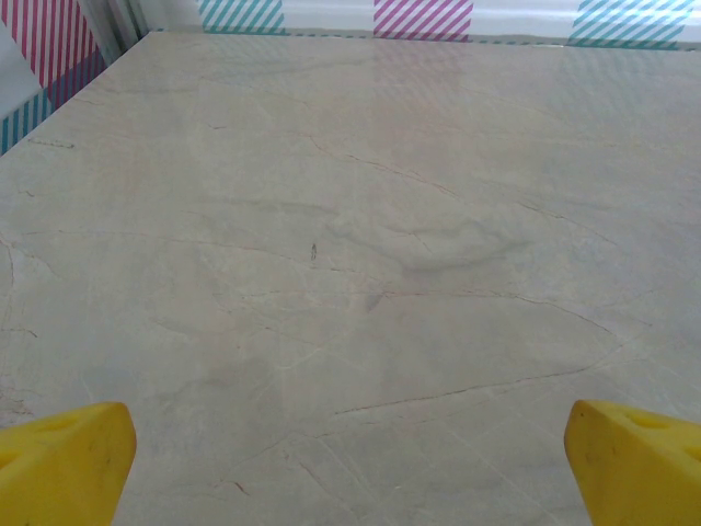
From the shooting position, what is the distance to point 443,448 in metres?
0.148

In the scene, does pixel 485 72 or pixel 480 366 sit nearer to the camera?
pixel 480 366

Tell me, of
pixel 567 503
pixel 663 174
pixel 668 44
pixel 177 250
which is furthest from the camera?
pixel 668 44

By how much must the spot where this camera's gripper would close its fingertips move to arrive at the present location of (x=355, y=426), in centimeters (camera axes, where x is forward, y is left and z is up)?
(6.1, -0.3, -2.3)

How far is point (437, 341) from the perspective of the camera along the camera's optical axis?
0.577ft

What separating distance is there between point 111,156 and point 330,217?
0.156 meters

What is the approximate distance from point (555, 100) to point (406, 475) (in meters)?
0.274

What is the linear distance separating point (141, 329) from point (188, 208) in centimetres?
7.8

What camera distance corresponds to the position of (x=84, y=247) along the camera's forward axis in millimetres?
220

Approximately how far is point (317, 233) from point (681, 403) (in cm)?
16.5

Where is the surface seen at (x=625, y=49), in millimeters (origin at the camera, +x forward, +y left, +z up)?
(347, -229, 175)

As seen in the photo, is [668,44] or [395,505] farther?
[668,44]

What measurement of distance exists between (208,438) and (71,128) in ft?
0.843

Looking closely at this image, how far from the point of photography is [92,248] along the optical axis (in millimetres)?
219

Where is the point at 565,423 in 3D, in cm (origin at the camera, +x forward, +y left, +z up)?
(15.2, -7.9, -5.7)

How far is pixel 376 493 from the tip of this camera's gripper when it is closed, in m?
0.062

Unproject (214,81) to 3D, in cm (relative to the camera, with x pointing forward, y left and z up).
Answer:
(33.6, 10.2, 14.4)

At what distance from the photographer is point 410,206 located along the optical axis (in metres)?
0.230

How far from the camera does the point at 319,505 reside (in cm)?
13.8

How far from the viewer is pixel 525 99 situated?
0.992 ft

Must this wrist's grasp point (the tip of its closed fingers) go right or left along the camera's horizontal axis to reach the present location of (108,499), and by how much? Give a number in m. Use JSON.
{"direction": "left", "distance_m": 0.049}

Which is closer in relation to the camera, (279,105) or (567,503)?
(567,503)

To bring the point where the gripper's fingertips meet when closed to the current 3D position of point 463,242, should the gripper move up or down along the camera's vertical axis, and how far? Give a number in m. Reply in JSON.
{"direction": "up", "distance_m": 0.046}

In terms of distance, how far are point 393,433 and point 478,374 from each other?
41mm

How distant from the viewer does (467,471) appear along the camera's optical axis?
5.61 inches

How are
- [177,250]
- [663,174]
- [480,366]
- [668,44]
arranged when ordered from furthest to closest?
[668,44] > [663,174] > [177,250] > [480,366]

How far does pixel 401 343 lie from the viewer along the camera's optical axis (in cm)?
17.6
